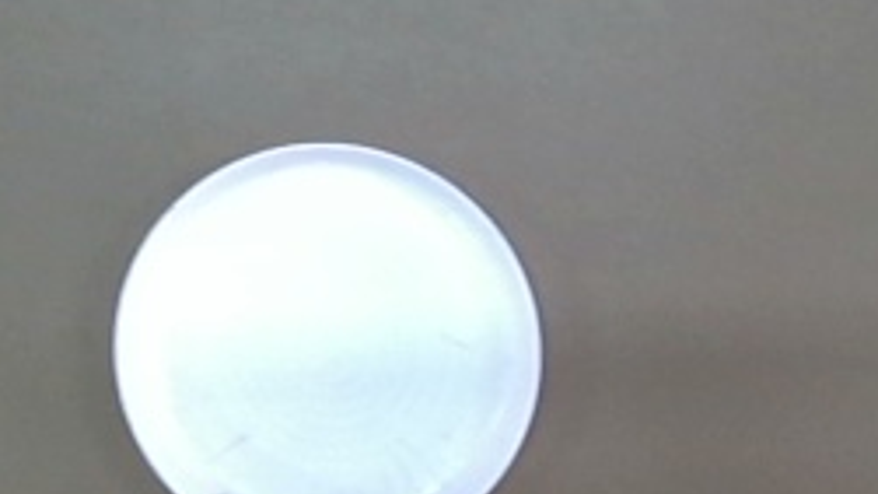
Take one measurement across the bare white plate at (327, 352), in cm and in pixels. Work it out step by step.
Physical size ~ 18.7 cm
Opposite edges: (135, 256), (520, 448)
Apparent size = sqrt((520 - 135)**2 + (448 - 256)**2) = 430 px
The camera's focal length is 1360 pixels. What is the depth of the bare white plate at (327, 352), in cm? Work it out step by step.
Depth = focal length * physical size / apparent size = 1360 * 18.7 / 430 = 59.1 cm
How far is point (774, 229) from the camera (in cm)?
60.3
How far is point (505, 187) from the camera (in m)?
0.596
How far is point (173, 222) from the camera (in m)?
0.582
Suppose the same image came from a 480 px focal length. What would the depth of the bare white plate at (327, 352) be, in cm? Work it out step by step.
Depth = focal length * physical size / apparent size = 480 * 18.7 / 430 = 20.9 cm
